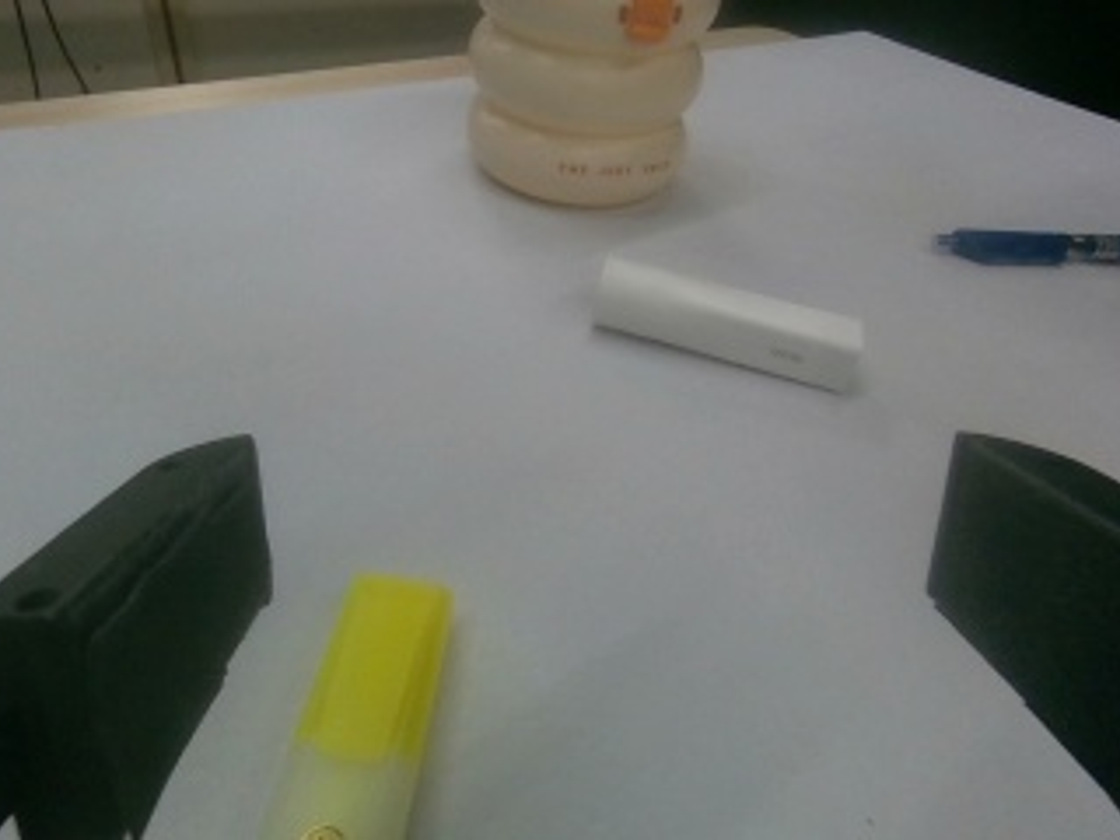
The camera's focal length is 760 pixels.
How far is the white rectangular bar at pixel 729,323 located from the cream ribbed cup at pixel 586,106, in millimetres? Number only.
115
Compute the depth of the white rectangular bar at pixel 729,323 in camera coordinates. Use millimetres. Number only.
252
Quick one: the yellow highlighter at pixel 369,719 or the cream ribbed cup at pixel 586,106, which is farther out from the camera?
cream ribbed cup
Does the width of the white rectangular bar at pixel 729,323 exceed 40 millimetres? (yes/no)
no
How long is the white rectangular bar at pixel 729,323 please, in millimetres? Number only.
88
